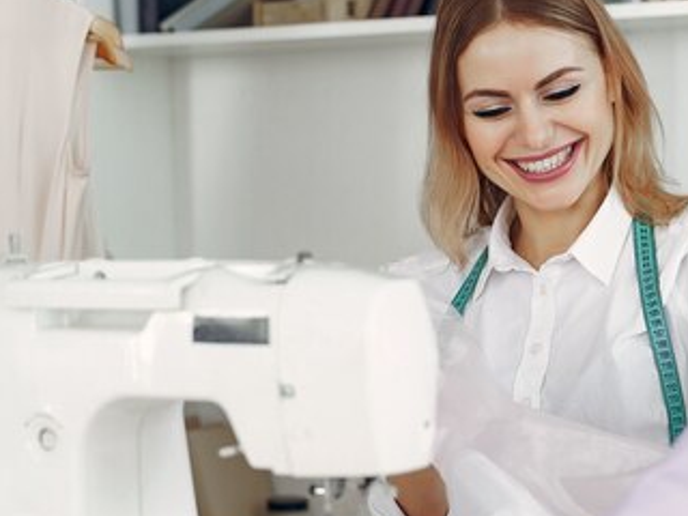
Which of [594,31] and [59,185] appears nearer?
[594,31]

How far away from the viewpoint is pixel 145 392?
145 centimetres

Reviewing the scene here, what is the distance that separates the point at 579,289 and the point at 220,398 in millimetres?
971

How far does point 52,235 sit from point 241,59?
1.01 meters

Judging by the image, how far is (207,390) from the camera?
1428 millimetres

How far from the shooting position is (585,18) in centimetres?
223

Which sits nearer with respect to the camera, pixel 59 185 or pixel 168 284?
pixel 168 284

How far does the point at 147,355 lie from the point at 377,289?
0.21 metres

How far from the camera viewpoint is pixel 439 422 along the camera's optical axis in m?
1.62

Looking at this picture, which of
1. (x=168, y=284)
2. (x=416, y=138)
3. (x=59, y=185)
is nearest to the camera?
(x=168, y=284)

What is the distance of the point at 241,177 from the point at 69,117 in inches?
37.0

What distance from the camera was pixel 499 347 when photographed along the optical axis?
2.34 metres

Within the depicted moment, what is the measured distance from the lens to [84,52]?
9.40ft

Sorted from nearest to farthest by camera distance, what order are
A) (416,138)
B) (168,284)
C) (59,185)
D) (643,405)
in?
(168,284) → (643,405) → (59,185) → (416,138)

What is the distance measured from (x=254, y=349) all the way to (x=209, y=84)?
243 cm

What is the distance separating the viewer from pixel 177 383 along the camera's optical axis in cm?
144

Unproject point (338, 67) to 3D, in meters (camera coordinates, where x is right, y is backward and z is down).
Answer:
(-0.01, -3.63, -0.40)

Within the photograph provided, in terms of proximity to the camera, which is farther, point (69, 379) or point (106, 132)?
point (106, 132)

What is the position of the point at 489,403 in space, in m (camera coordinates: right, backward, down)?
(0.14, -1.64, 0.14)

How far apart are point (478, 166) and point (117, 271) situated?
98 centimetres

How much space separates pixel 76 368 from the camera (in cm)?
147

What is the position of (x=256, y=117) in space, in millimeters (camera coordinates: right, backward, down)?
(-186, -3736, -301)

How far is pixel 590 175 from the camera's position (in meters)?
2.24
